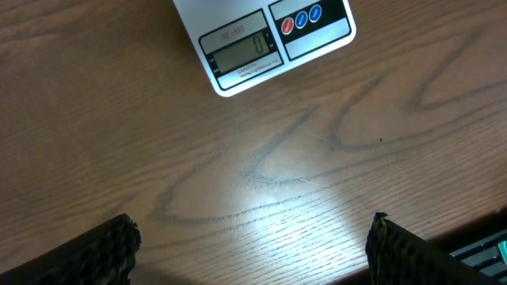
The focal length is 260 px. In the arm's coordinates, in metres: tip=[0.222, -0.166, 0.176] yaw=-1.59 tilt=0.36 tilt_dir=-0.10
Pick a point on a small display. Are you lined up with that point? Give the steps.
Small display: pixel (250, 48)
Going straight down, the gripper lands at: (249, 157)
Error right in the image: about 0.001 m
Error up in the image: about 0.109 m
Image right, in the arm's axes = (cos(yaw), sin(yaw)) = (cos(-1.59), sin(-1.59)) = (-0.019, -1.000)
Image up, in the arm's axes = (-sin(yaw), cos(yaw)) = (1.000, -0.019)
Move = error right * image right + error up * image up = 0.001 * (-0.019, -1.000) + 0.109 * (1.000, -0.019) = (0.109, -0.003) m
Target = tip + move = (0.222, -0.166) + (0.109, -0.003) = (0.331, -0.169) m
Distance to move = sqrt(0.109^2 + (-0.003)^2) = 0.109 m
Lined up (within 0.02 m)? 0.109 >= 0.02, so no
